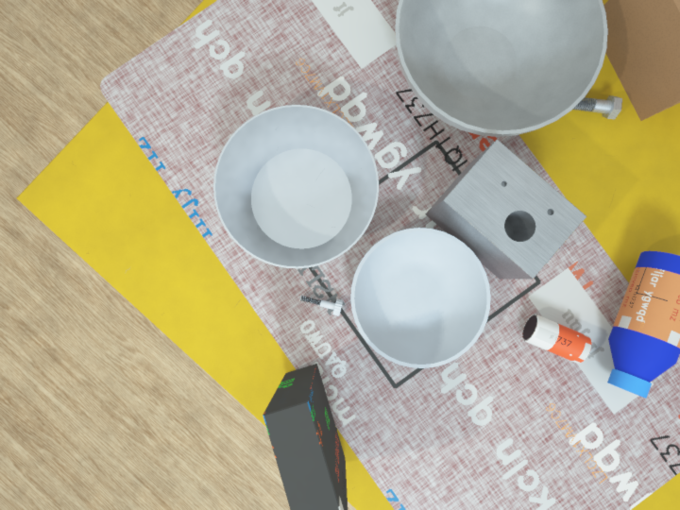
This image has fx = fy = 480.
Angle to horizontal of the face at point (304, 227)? ~0 deg.
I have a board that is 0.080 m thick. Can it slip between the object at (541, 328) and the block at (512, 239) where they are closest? Nope.
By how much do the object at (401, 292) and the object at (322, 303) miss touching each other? ~0.015 m.
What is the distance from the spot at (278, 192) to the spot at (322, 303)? ~0.109 m.
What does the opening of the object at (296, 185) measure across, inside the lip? ~0.128 m.
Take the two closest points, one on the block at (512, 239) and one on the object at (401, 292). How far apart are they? ~0.004 m.
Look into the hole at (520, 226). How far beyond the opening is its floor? ~0.046 m.
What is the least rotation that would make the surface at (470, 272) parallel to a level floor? ~59 deg.
